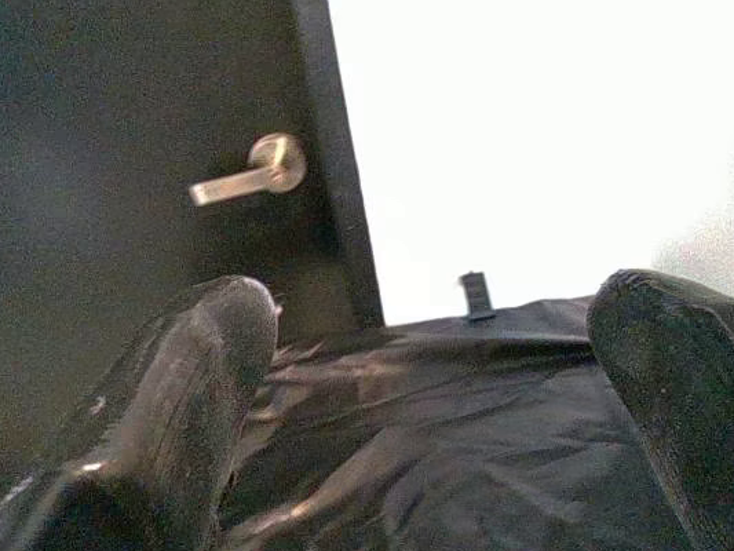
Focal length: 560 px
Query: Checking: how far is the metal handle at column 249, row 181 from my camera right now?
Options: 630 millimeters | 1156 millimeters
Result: 630 millimeters
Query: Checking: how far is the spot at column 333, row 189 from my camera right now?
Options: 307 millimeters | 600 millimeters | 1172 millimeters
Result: 600 millimeters
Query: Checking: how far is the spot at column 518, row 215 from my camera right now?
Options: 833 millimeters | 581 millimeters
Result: 581 millimeters
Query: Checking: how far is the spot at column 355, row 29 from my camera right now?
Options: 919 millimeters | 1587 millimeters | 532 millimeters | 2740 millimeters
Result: 532 millimeters
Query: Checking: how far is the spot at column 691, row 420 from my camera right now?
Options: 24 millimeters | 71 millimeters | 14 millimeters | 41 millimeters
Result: 71 millimeters
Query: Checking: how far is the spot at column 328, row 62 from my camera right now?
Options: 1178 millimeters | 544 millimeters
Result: 544 millimeters
